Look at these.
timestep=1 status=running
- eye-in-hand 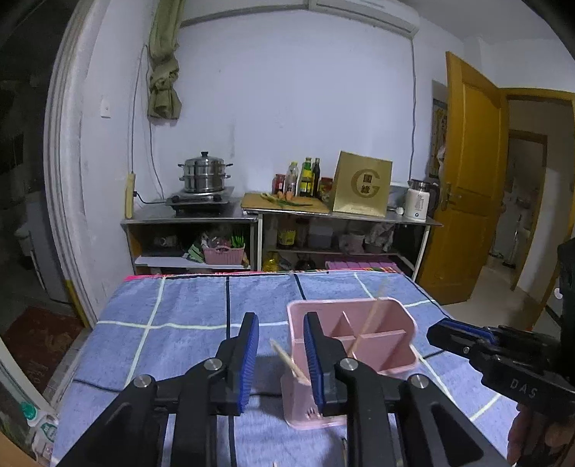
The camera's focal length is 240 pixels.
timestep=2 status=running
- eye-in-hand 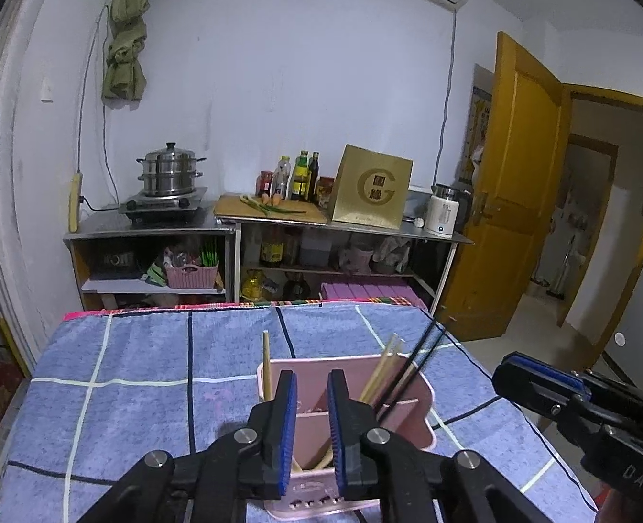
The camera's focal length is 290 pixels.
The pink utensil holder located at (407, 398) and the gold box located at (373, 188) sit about 99.6 cm from each other.
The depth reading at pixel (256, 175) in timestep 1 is 152.2 cm.
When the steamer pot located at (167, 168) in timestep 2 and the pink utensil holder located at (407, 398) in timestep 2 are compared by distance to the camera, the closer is the pink utensil holder.
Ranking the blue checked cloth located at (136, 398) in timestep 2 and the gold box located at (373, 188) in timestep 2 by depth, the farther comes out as the gold box.
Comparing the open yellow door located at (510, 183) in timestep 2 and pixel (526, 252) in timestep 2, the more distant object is pixel (526, 252) in timestep 2.
